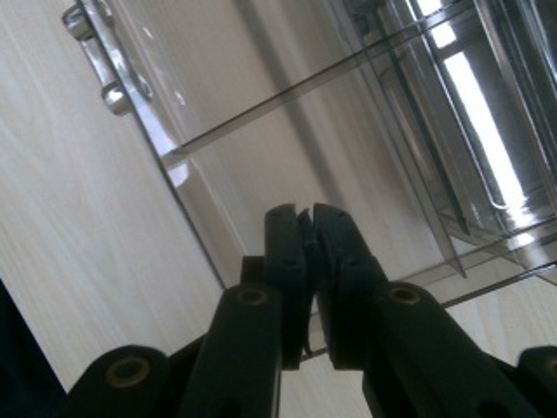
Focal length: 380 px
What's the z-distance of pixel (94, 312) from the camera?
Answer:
8in.
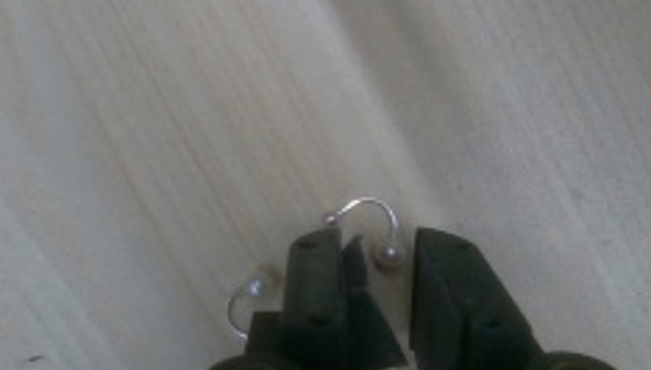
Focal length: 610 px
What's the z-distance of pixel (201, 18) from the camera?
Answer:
4in.
